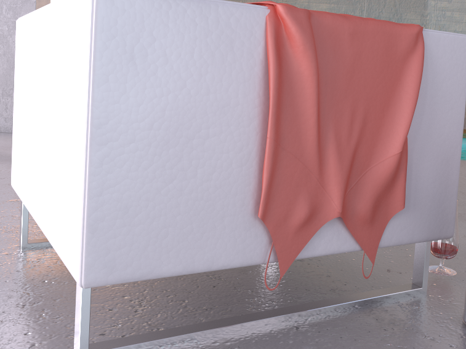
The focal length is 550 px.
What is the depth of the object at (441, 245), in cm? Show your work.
Edge pixels: (457, 200), (452, 275)
Actual size ≈ 23.8 cm
Size in pixels = √((457 - 452)² + (275 - 200)²) = 75 px
Distance from the camera = focal length · actual size / size in pixels = 550 · 23.8 / 75 = 174.5 cm
